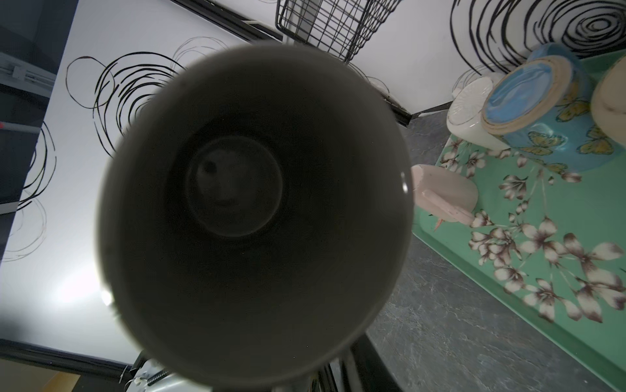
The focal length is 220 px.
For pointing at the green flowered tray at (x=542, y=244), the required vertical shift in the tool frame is down.
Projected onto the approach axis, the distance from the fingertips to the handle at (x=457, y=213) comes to 24.3 centimeters.
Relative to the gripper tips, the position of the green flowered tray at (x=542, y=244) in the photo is higher.
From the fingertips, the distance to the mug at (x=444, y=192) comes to 35.2 centimeters.
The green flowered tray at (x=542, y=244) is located 34.1 centimeters from the end effector's fingertips.
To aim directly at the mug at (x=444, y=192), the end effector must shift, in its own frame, down.
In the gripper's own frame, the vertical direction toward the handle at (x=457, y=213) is down.
